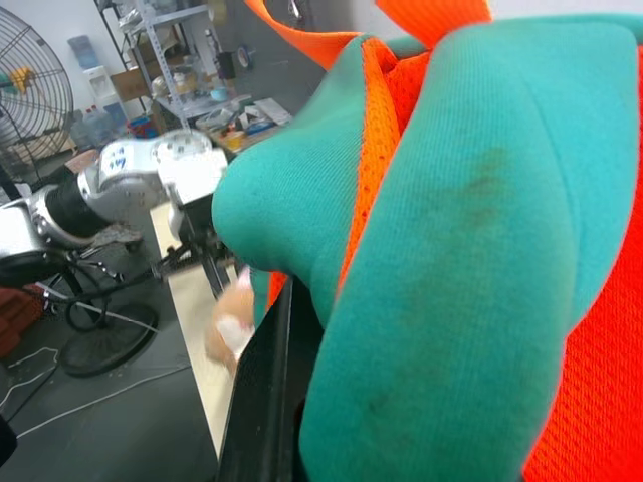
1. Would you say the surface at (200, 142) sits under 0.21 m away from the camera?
no
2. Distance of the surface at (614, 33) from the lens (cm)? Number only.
7.1
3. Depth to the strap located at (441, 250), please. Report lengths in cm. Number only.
5.6
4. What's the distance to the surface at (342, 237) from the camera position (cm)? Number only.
6.5
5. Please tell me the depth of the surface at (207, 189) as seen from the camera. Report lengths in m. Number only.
0.309
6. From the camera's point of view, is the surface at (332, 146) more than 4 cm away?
yes
